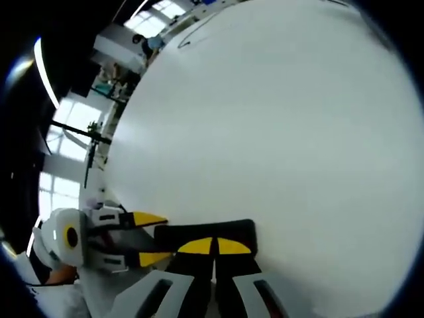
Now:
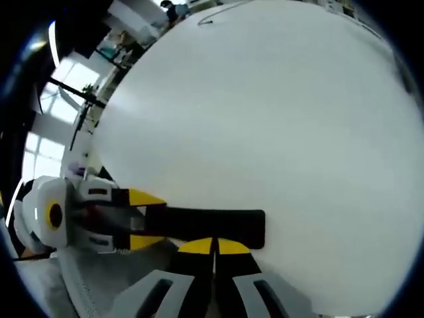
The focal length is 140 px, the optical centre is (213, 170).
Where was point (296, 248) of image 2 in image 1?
[293, 252]
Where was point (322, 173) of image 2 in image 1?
[308, 168]
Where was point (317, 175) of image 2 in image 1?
[302, 172]
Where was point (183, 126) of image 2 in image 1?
[175, 150]
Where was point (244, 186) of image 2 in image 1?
[231, 197]
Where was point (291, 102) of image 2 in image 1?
[265, 103]
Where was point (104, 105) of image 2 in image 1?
[110, 140]
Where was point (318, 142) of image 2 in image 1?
[299, 136]
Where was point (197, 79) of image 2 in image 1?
[182, 103]
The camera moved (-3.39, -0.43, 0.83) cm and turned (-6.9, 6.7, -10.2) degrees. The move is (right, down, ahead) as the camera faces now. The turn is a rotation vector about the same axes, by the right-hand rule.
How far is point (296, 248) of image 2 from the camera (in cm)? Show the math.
Match in image 1: (293, 252)
Lens distortion: too large to triangulate
Depth by eye ≈ 10.2 cm
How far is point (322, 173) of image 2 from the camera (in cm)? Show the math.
Match in image 1: (308, 168)
Lens distortion: too large to triangulate
Depth by eye ≈ 10.7 cm
